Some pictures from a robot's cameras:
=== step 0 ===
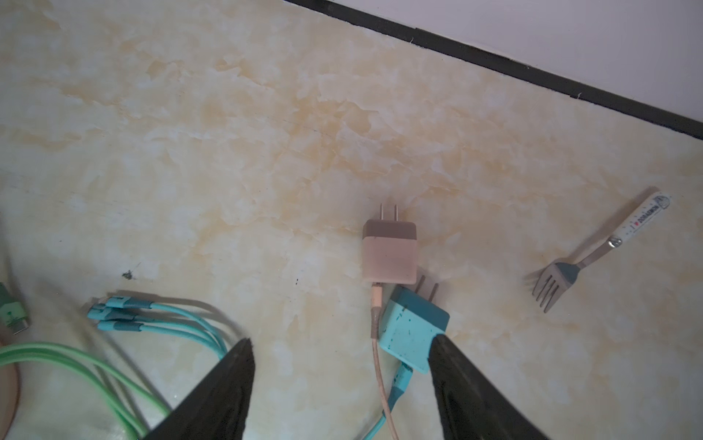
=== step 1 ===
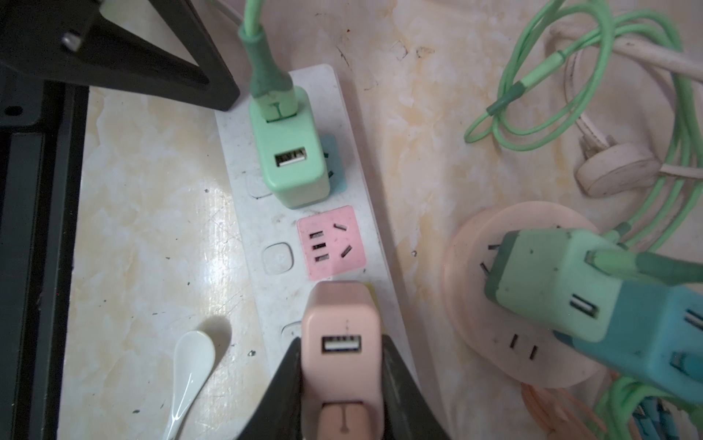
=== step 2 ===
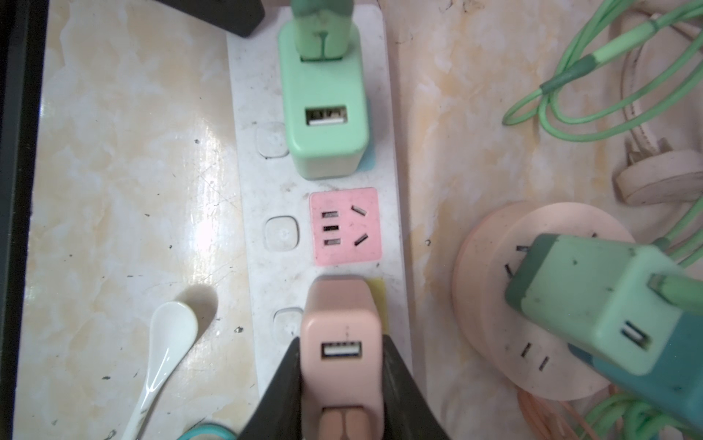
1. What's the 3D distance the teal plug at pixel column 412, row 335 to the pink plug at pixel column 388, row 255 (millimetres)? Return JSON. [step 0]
{"answer_mm": 56}
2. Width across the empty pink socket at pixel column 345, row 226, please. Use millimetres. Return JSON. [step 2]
{"answer_mm": 33}
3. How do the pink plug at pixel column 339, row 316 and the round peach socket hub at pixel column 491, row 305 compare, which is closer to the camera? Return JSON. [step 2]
{"answer": "pink plug"}
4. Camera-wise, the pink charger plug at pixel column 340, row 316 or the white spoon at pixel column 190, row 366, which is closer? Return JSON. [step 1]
{"answer": "pink charger plug"}
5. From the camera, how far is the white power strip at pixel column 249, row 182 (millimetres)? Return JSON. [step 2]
{"answer_mm": 117}
